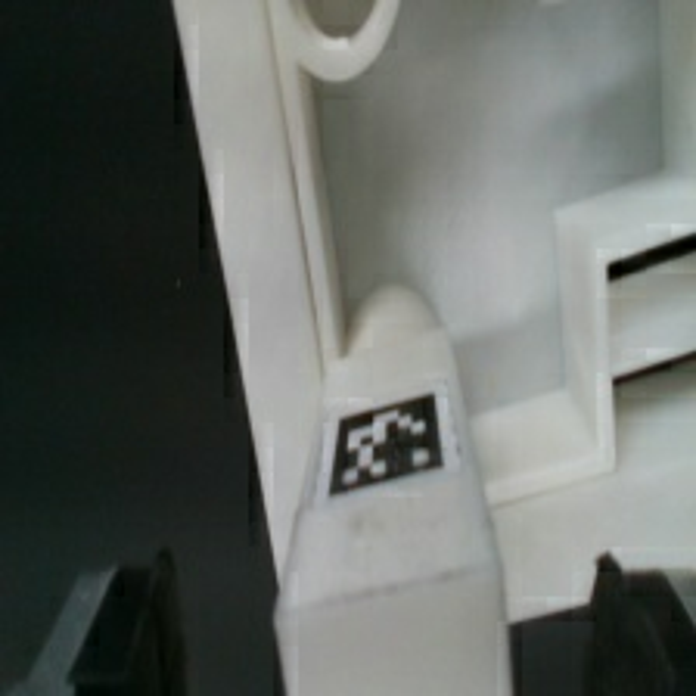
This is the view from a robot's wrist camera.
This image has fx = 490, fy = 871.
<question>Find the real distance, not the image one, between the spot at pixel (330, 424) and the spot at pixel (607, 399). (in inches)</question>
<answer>2.9</answer>
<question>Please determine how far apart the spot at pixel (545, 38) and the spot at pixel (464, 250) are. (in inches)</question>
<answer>1.5</answer>
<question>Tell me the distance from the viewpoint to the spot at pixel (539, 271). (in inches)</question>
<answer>5.8</answer>
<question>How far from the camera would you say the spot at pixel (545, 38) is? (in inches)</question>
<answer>5.3</answer>
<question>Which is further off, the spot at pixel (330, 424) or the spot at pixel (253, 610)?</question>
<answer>spot at pixel (253, 610)</answer>
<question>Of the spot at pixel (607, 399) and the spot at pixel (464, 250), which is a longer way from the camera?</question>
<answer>spot at pixel (464, 250)</answer>
